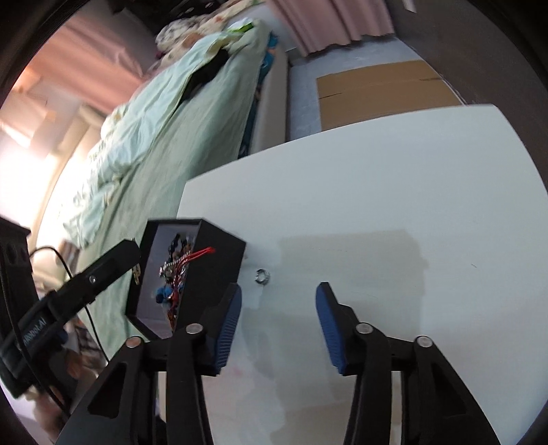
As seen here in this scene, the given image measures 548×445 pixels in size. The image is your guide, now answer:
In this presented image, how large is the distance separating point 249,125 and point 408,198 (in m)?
0.553

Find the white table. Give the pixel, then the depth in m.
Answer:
[376,191], 0.157 m

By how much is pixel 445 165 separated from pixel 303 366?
0.202 metres

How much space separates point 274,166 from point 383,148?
117mm

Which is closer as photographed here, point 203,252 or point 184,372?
point 184,372

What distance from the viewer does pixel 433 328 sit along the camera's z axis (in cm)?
10.3

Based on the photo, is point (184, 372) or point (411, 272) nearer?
point (184, 372)

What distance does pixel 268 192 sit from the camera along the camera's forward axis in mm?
216

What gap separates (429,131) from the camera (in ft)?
0.468

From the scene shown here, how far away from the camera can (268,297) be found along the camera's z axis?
0.577 feet

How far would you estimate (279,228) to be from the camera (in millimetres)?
194

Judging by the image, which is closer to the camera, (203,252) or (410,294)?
(410,294)

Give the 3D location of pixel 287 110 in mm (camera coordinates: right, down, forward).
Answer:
(55, -640, 947)

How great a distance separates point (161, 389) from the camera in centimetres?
19.5

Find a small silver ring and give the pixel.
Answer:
(262, 275)

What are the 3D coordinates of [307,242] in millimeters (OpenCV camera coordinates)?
(25, 6, 176)

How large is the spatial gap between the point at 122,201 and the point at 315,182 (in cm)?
60.4

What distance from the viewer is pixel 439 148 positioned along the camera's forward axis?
134 mm

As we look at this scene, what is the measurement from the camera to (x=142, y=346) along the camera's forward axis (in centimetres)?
6.2
